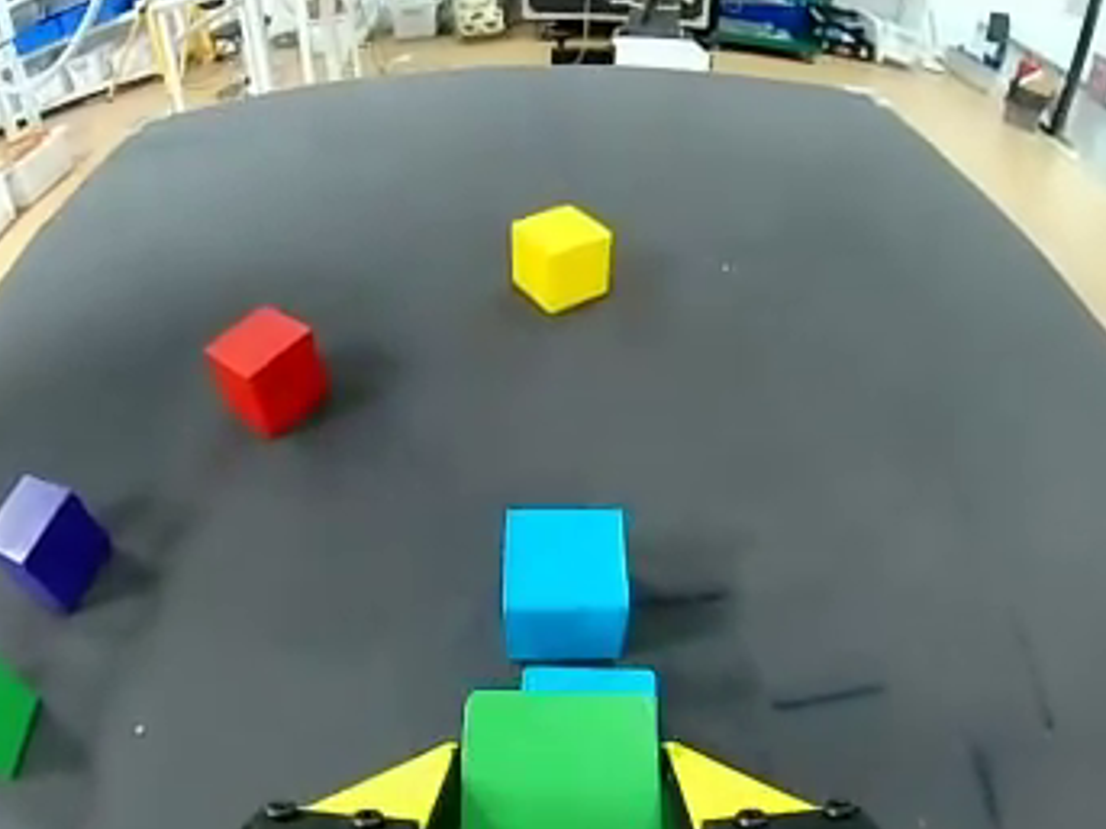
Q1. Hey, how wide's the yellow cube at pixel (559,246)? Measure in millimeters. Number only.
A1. 39

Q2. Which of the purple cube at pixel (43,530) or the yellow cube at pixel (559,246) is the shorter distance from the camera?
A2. purple cube

